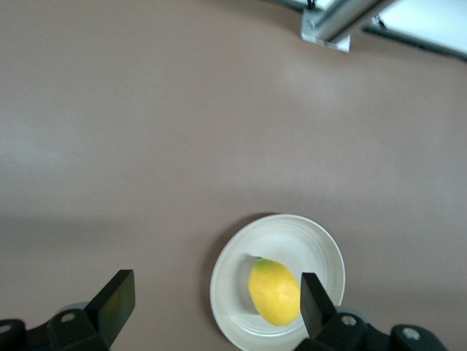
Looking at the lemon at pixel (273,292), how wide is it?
I'd estimate 6.1 cm.
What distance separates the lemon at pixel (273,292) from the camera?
Maybe 34.1 cm.
